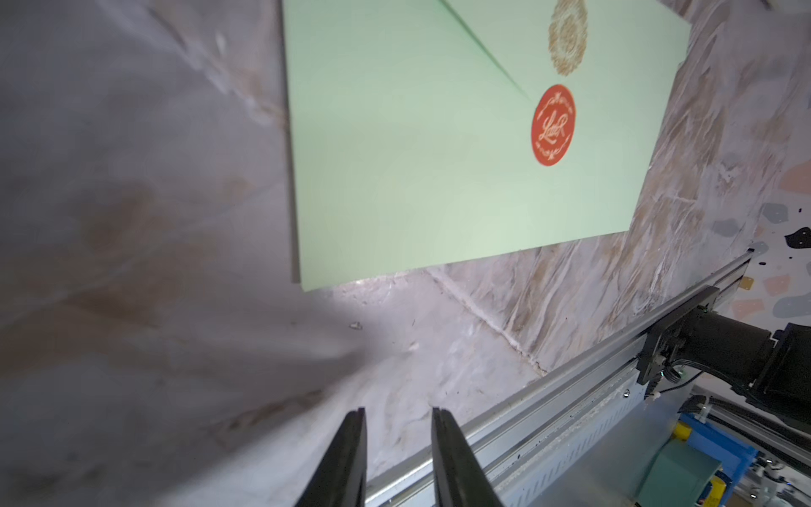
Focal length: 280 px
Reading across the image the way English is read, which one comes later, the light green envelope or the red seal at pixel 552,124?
The red seal

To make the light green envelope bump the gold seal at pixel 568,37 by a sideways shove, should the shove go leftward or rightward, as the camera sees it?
Rightward

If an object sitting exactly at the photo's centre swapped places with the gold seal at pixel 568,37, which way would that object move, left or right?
Right

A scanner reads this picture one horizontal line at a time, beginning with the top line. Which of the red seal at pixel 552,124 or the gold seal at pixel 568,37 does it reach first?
The gold seal

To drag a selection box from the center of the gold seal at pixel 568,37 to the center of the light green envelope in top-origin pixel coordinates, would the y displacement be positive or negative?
Positive

